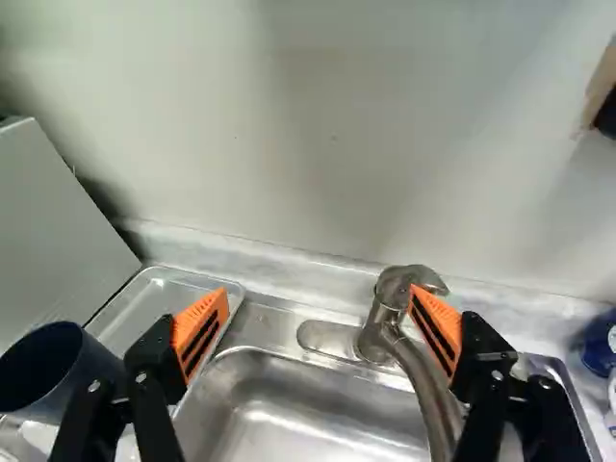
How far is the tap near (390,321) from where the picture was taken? 285 mm
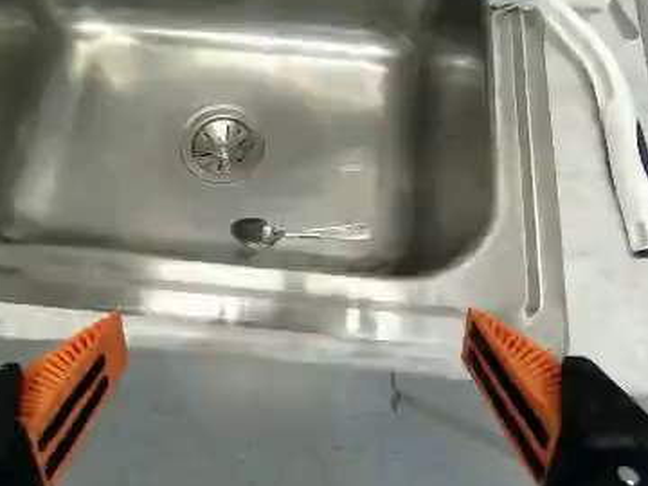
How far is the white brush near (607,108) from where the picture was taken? 372 mm
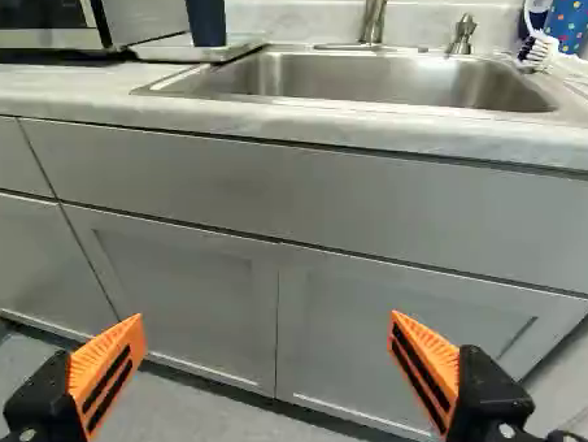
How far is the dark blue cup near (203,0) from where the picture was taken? 594 mm
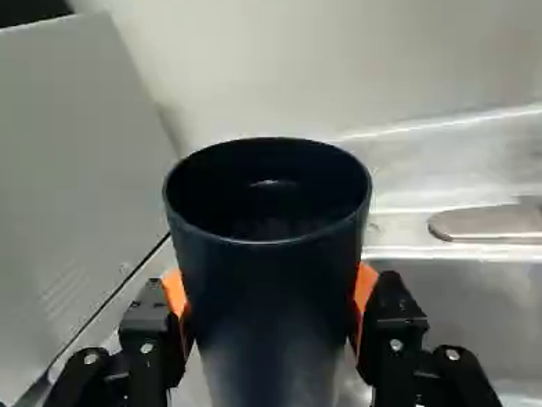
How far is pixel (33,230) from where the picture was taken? 322 mm
